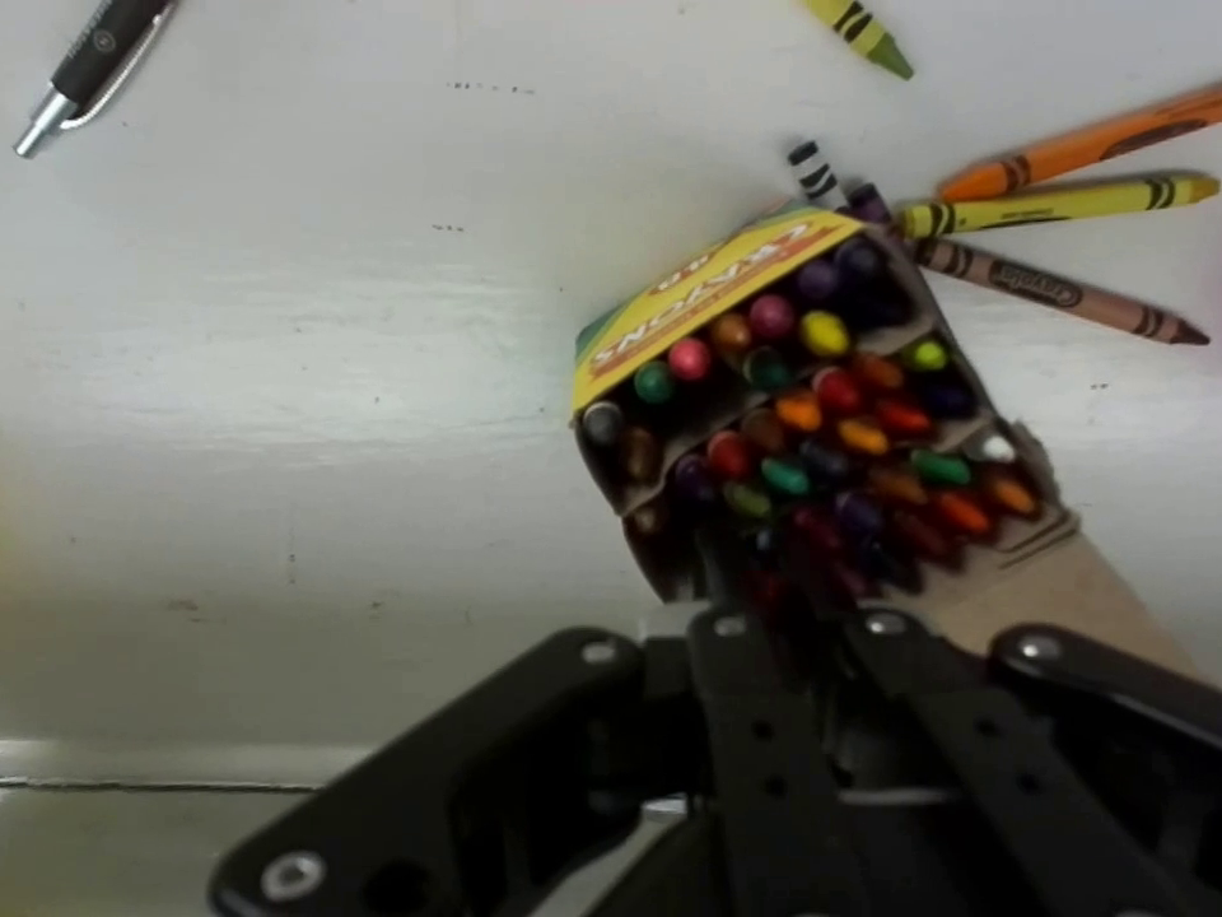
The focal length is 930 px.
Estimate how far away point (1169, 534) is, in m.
0.30
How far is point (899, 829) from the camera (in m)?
0.09
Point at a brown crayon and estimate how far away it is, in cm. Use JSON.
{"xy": [1064, 294], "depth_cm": 26.7}
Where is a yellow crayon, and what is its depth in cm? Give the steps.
Position in the image: (1064, 206)
Edge pixels: (901, 223), (1219, 186)
Apparent size = √((1219 − 901)² + (223 − 186)²) = 320 px
Actual size ≈ 8.8 cm
Distance from the camera = focal length × actual size ÷ apparent size = 930 × 8.8 ÷ 320 = 25.6 cm
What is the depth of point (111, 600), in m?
0.31
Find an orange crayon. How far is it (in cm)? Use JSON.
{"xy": [1119, 134], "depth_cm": 25.3}
